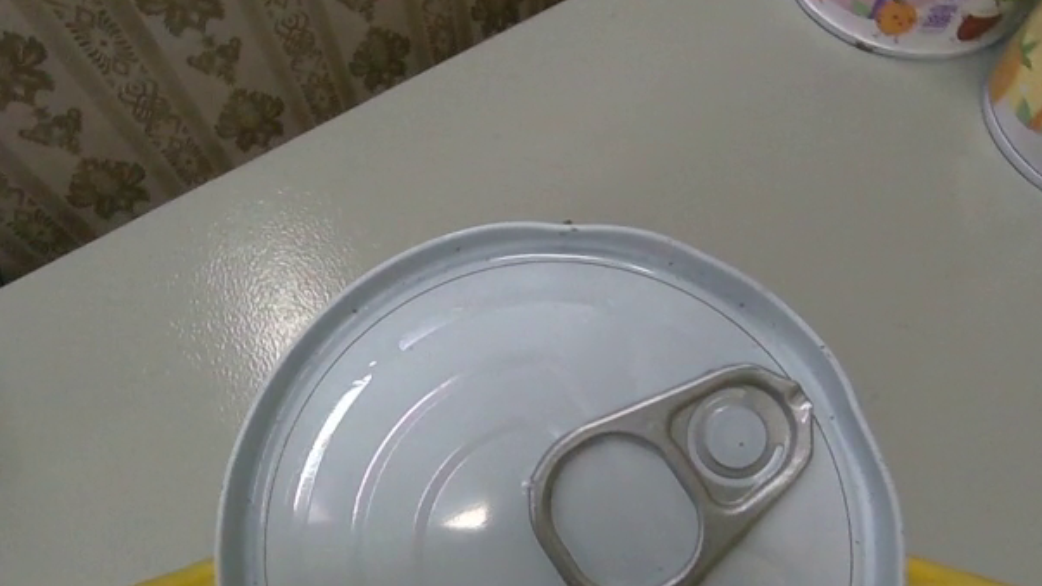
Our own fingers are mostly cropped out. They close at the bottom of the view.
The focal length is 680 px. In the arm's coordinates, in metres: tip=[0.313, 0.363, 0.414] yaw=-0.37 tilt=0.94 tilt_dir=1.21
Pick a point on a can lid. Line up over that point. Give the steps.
Can lid: pixel (560, 486)
Going straight down, the gripper lands at: (549, 579)
Error right in the picture ≈ 0.002 m
Error up in the picture ≈ 0.007 m
Picture right, in the arm's axes = (cos(yaw), sin(yaw)) = (cos(-0.37), sin(-0.37)) = (0.932, -0.362)
Picture up, in the arm's axes = (-sin(yaw), cos(yaw)) = (0.362, 0.932)
Move = error right × picture right + error up × picture up = 0.002 × (0.932, -0.362) + 0.007 × (0.362, 0.932) = (0.004, 0.006) m
Target = tip + move = (0.313, 0.363) + (0.004, 0.006) = (0.317, 0.369) m
Distance to move = √(0.004² + 0.006²) = 0.007 m
Already lined up (within 0.02 m)? 0.007 < 0.02, so yes
